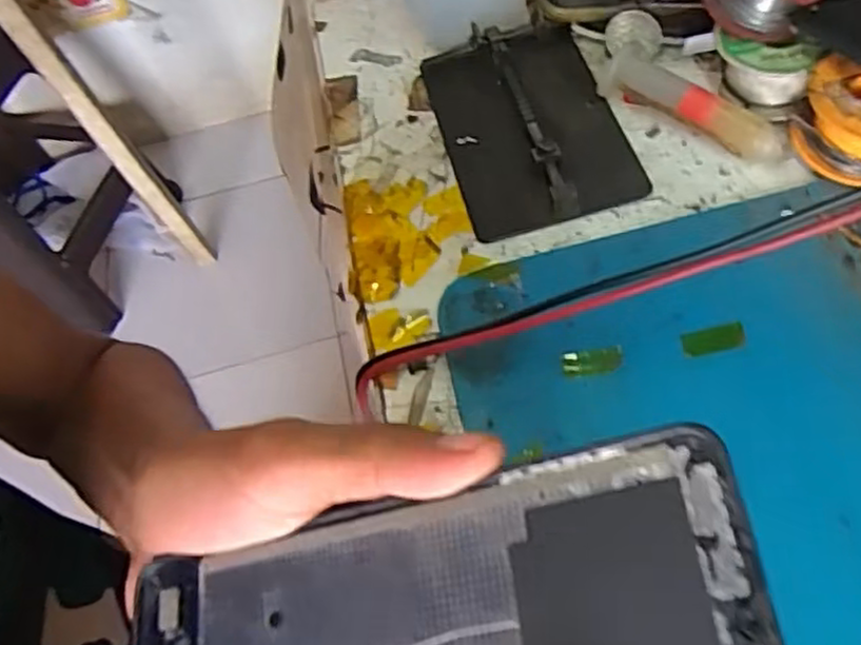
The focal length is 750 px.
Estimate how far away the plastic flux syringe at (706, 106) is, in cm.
34.1
